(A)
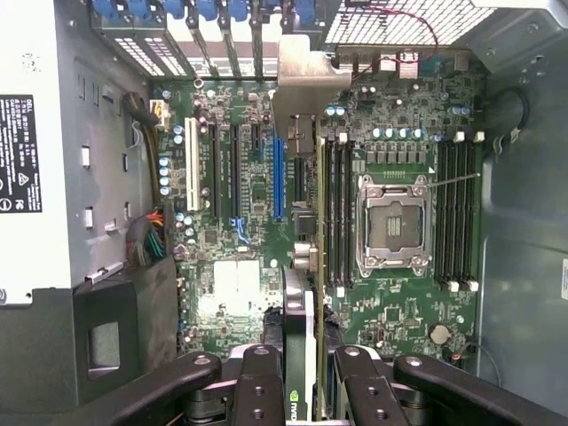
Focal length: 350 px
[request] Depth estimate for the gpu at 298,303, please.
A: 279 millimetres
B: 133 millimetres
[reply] B
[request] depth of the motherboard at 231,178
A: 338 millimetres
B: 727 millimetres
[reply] A
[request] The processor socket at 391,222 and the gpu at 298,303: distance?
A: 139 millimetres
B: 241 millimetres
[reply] B
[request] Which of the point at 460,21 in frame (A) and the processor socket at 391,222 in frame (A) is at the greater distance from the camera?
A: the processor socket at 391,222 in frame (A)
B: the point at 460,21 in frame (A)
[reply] A
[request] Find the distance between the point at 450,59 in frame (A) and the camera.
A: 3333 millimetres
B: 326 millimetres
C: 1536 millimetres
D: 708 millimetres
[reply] B
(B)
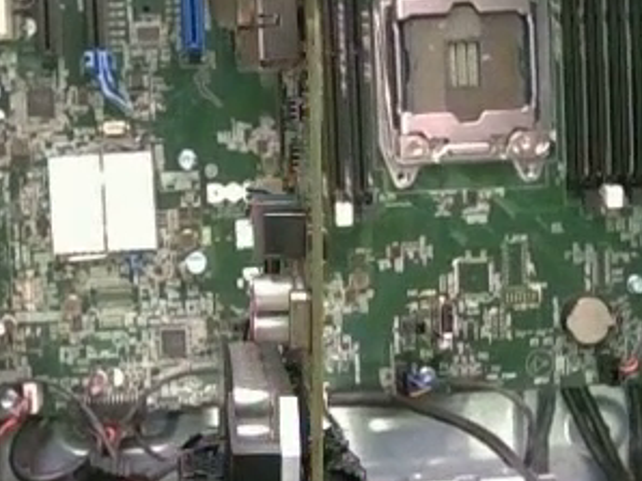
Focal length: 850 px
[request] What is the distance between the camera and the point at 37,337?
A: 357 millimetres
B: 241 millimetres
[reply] A
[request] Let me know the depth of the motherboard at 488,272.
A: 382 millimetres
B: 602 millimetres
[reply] A
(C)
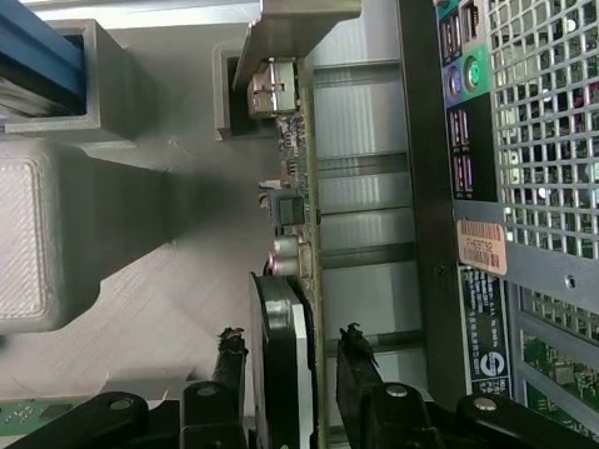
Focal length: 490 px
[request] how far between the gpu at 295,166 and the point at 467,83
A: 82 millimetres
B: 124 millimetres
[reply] A
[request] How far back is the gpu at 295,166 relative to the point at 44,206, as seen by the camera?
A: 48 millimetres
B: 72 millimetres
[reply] B
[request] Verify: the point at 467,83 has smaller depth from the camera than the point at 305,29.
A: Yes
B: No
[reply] B
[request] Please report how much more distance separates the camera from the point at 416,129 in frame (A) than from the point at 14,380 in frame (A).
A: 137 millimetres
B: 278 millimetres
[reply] A
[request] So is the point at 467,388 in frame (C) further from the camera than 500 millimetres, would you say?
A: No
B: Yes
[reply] A
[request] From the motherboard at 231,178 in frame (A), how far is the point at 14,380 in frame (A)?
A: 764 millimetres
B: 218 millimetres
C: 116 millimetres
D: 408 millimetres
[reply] B
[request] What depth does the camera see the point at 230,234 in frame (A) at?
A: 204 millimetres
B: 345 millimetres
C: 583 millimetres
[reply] B
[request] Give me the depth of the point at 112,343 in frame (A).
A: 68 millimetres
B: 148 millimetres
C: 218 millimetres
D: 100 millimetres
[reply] C
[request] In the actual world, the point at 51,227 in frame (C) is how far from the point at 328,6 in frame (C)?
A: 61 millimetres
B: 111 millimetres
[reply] A
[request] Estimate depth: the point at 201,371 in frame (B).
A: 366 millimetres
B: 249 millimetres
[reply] A
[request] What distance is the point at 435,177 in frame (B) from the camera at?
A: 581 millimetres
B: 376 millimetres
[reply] B
